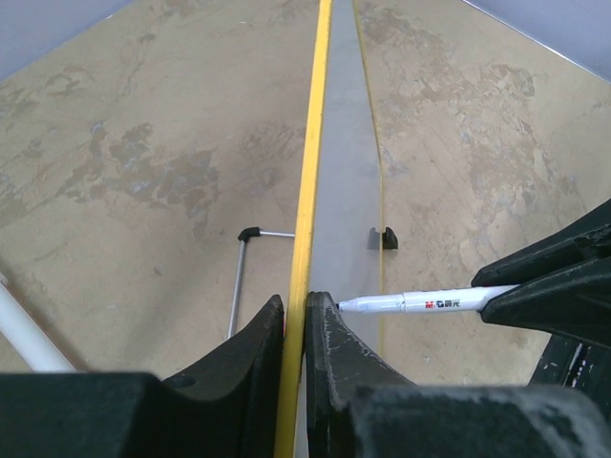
1. Is it the surface at (460, 268) or the surface at (270, 366) that's farther from the camera?
the surface at (460, 268)
2. Estimate the distance from the camera to the surface at (12, 114).
about 50.3 cm
3. distance the surface at (289, 235) and the surface at (567, 277)
about 32.7 cm
4. Which of the surface at (567, 277) and the surface at (289, 235) is at the front, depth-wise?
the surface at (567, 277)
5. What's the straight distance from the surface at (460, 268) over to the surface at (546, 341)?
about 11.6 cm
